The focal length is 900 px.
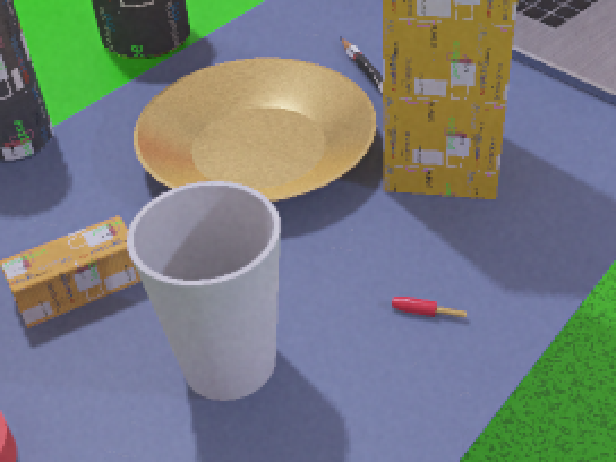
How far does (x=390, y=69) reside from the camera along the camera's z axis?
1.770 ft

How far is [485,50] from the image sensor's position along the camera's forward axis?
51.8 centimetres

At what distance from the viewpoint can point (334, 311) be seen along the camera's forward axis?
1.745 feet

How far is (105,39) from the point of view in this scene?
2.449 feet

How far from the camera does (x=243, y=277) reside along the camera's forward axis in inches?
16.49

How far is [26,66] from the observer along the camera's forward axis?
620mm

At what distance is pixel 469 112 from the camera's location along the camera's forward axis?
1.803 feet

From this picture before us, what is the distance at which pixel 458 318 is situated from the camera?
0.52 meters
